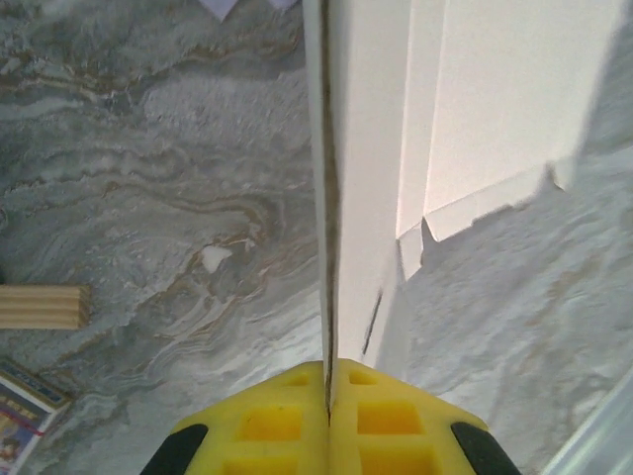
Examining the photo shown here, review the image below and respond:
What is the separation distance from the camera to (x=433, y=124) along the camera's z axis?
27.5 cm

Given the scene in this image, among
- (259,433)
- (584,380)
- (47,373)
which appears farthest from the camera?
(584,380)

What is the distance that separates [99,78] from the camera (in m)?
0.28

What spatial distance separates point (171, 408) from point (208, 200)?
0.15 m

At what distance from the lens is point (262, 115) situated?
0.29 meters

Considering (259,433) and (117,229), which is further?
(117,229)

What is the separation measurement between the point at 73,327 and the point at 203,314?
0.284ft

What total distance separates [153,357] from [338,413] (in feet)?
0.84

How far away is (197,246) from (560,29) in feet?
1.04

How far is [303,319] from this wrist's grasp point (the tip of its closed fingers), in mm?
197

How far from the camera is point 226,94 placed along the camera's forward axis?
29.0 centimetres

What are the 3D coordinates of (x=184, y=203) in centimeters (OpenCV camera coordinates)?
(-10.1, -2.6, 28.6)

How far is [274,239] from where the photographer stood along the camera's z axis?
288mm

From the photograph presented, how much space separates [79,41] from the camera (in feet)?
0.93

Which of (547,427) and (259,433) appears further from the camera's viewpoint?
(547,427)

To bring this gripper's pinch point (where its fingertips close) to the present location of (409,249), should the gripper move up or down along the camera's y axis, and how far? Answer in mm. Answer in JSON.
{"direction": "up", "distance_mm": 26}

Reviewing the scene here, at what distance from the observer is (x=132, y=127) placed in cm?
28.5

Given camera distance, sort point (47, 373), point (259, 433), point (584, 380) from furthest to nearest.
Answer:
point (584, 380) > point (47, 373) > point (259, 433)

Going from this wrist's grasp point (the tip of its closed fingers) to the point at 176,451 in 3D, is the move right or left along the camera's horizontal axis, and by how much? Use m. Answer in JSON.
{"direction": "left", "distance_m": 0.022}

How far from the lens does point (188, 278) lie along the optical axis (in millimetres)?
284

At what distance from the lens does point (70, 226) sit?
0.920 ft

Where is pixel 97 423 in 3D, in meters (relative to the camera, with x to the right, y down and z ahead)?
(-0.162, 0.134, 0.278)

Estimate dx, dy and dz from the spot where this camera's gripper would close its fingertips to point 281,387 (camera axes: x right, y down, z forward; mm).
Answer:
(-9, -6, -16)

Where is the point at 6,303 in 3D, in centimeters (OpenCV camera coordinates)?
(-21.6, 4.5, 26.3)

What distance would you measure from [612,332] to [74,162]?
42.9 cm

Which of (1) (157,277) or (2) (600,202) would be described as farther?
(2) (600,202)

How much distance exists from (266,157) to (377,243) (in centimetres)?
10.4
